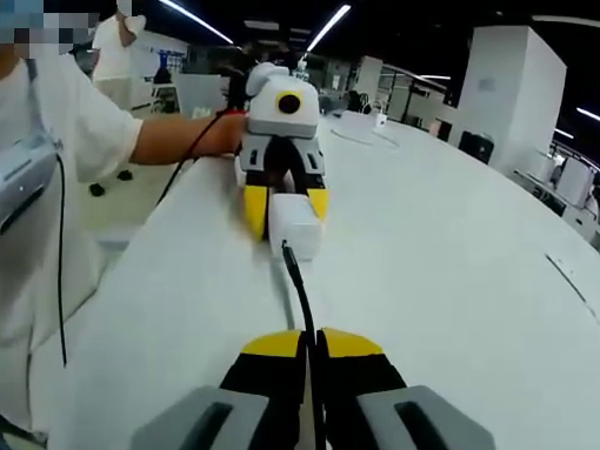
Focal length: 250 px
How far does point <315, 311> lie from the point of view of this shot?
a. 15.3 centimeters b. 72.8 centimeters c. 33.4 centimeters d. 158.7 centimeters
a
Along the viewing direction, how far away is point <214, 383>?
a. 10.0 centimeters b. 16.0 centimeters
a
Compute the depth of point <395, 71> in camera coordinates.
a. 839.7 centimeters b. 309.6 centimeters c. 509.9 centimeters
c
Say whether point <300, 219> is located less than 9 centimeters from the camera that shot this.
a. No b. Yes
a
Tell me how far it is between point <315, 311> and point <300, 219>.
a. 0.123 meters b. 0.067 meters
b
